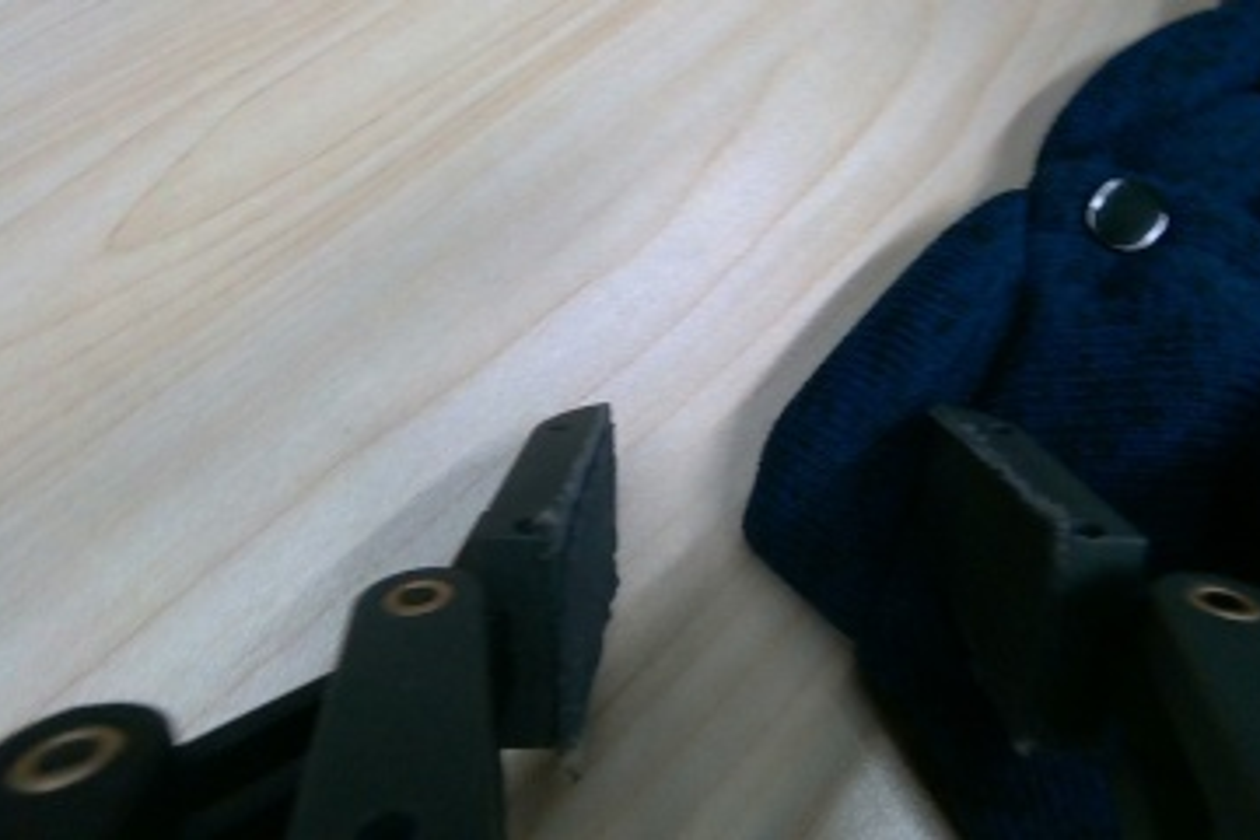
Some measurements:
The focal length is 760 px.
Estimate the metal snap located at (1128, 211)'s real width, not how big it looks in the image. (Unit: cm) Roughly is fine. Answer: Approximately 1 centimetre.
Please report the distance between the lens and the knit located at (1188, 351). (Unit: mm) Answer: Approximately 93 millimetres.
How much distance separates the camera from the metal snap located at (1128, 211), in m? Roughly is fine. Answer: Approximately 0.11 metres.
